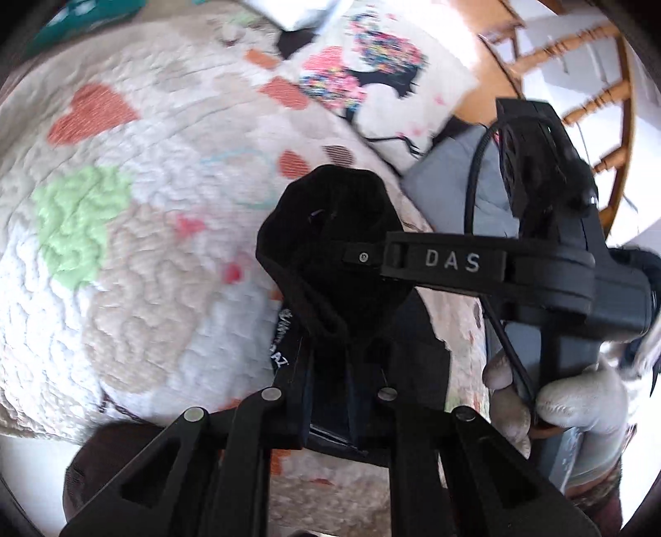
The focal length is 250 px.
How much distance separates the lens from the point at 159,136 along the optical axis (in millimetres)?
173

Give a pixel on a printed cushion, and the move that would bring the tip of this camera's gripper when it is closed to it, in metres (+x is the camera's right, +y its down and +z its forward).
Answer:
(380, 79), offset (0.099, -0.415, 0.239)

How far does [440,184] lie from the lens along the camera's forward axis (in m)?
0.514

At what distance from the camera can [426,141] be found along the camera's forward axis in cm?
47.3

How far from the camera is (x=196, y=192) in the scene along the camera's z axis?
191 millimetres

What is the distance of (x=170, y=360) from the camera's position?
0.459 feet

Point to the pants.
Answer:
(331, 231)

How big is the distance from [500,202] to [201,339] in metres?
0.704

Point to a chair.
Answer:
(597, 102)

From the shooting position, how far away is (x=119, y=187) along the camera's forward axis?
136 millimetres

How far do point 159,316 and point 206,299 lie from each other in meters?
0.039

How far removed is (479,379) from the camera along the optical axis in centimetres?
52.4

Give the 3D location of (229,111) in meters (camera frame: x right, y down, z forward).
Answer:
(-0.125, -0.207, 0.249)

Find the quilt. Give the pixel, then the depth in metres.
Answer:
(145,269), 0.141 metres

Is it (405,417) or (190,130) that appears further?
(190,130)

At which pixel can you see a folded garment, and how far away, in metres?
(450, 182), 0.513 metres

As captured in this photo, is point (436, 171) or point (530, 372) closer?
point (530, 372)

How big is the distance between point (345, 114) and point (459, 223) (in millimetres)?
374

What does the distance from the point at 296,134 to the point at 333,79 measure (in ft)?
0.536

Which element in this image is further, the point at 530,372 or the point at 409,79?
the point at 409,79

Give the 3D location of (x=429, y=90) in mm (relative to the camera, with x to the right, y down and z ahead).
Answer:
(210, -392, 394)

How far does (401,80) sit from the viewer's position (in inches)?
14.75
